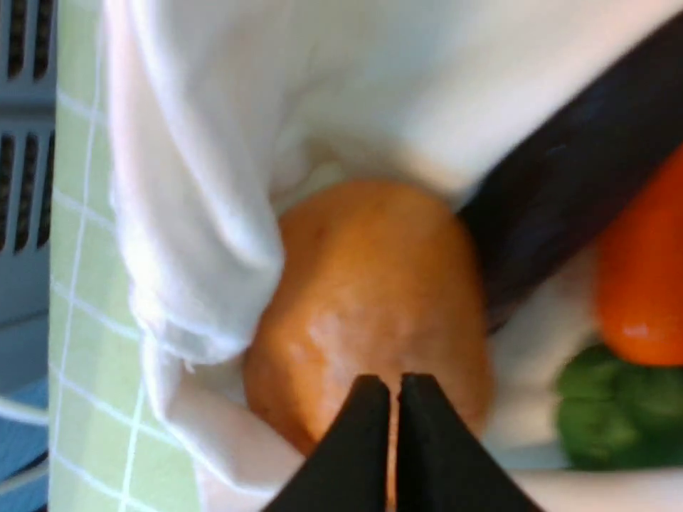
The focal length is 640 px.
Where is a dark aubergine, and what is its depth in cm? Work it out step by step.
Position in the image: (597, 157)
Edges: (578, 93), (654, 172)
Size in the image = √((654 − 578)² + (172 − 93)²) = 110 px
Real size ≈ 2.7 cm
Distance = focal length × real size ÷ size in the image = 640 × 2.7 ÷ 110 = 15.7 cm
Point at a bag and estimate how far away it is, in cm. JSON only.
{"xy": [205, 141], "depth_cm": 15.8}
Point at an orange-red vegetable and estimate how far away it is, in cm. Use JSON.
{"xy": [675, 270], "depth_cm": 16.2}
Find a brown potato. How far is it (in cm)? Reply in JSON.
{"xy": [369, 284], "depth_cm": 16.5}
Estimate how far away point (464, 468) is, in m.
0.08
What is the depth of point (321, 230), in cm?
17.5
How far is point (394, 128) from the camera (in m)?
0.19
